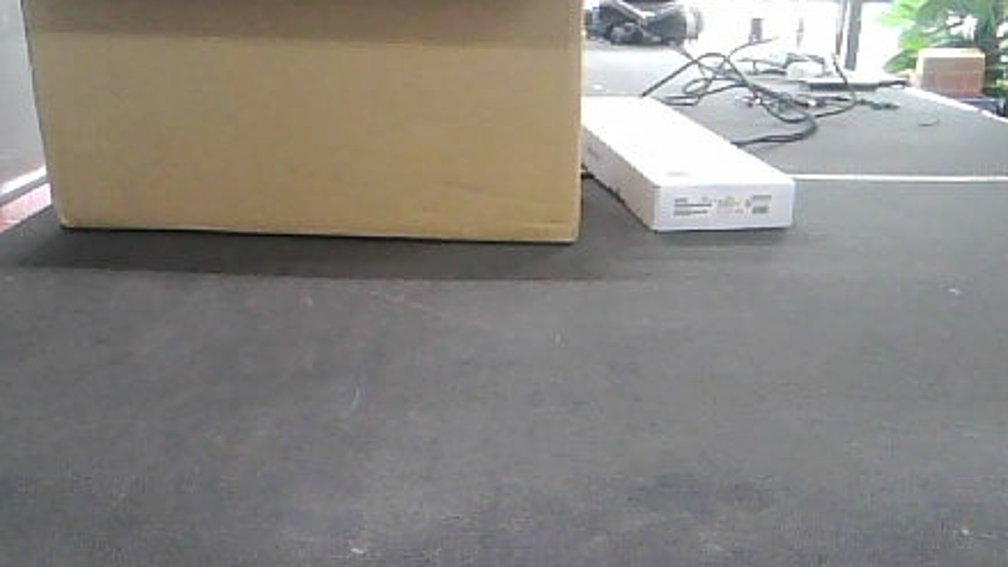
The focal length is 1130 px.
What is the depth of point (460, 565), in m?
0.491
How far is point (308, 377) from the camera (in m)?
0.698
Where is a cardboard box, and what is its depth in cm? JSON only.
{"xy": [235, 81], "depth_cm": 94.9}
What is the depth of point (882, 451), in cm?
61.5
